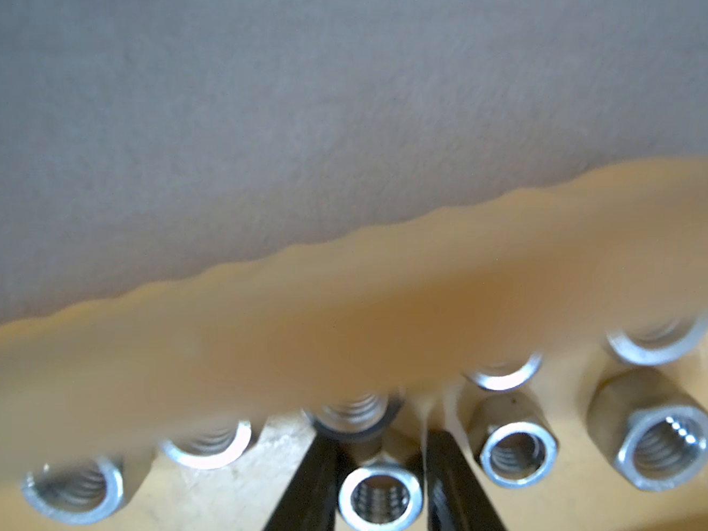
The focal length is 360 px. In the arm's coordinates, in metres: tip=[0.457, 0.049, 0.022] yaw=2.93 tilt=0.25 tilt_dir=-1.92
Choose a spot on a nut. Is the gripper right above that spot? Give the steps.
Nut: at (379, 472)
Spot straight below the gripper: (386, 456)
Error right in the picture ≈ -0.002 m
Error up in the picture ≈ 0.005 m (measured in the arm's xy plane; from this camera angle, the point appears below the landing spot)
Picture right, in the arm's axes = (cos(yaw), sin(yaw)) = (cos(2.93), sin(2.93)) = (-0.978, 0.210)
Picture up, in the arm's axes = (-sin(yaw), cos(yaw)) = (-0.210, -0.978)
Move = error right * picture right + error up * picture up = -0.002 * (-0.978, 0.210) + 0.005 * (-0.210, -0.978) = (0.001, -0.005) m
Goal = tip + move = (0.457, 0.049) + (0.001, -0.005) = (0.458, 0.044) m
Length of the move = sqrt(0.001^2 + (-0.005)^2) = 0.005 m
Lined up (within 0.02 m)? 0.005 < 0.02, so yes
